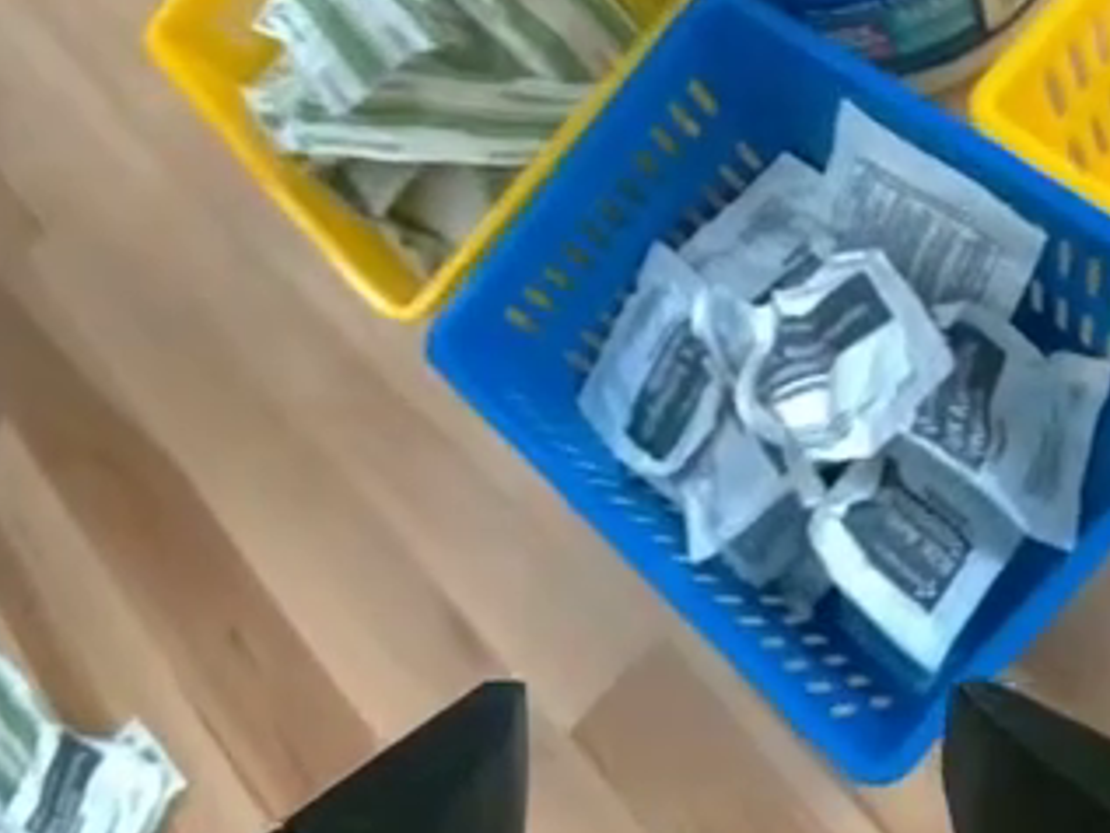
What's the overall length of the white packet @ [915, 211]? Tell me briefly.
Probably 2.1 inches.
From this photo, how wide is the white packet @ [915, 211]? Tell me briefly.
Maybe 1.0 inches.
In three-dimensional space, how far apart are the slotted blue bin @ [730, 103] and the white packet @ [915, 211]? Answer in a sentence.
They're about 2.4 inches apart.
